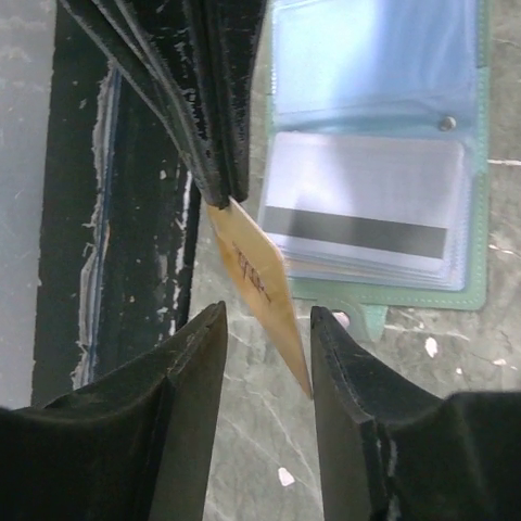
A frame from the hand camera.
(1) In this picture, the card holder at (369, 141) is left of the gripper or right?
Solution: Right.
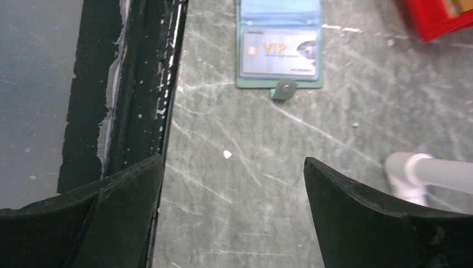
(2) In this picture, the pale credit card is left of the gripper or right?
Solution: Right.
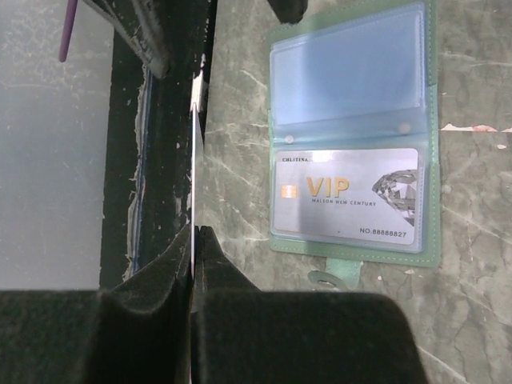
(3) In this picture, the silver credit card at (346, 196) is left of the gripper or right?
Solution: Right.
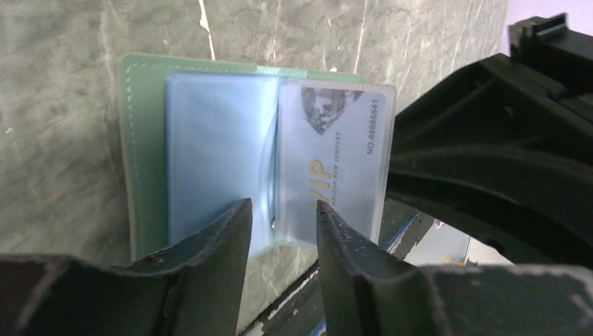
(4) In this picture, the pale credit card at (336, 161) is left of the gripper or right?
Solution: Right.
